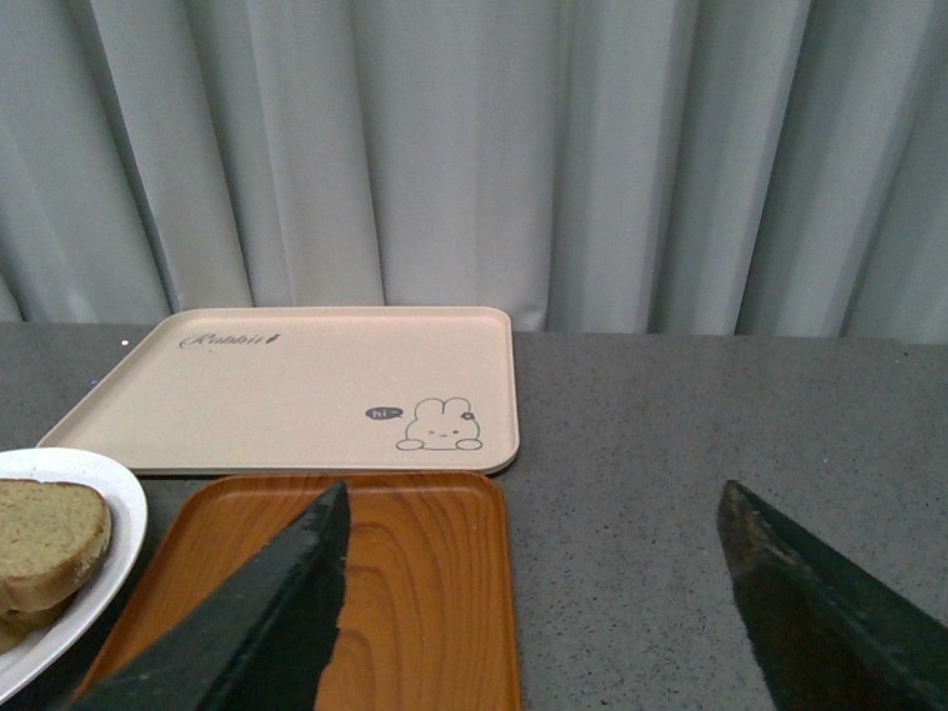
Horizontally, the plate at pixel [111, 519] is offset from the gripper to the left.
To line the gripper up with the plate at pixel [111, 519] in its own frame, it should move 10 in to the left and 8 in down.
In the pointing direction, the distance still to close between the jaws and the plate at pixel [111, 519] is 8 in.
